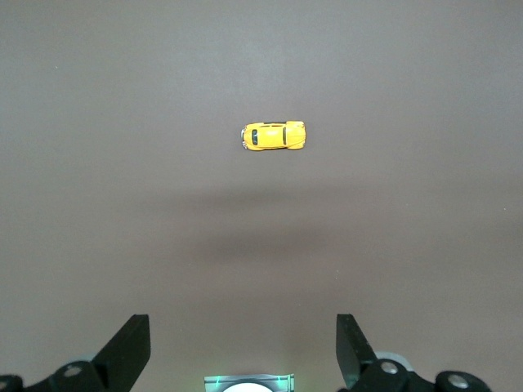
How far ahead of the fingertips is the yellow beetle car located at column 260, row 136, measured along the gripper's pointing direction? 37.4 centimeters
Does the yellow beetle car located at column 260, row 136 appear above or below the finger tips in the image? above
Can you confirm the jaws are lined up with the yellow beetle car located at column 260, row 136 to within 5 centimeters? no
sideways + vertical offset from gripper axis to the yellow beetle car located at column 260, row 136 0.3 centimeters to the right / 13.4 centimeters up
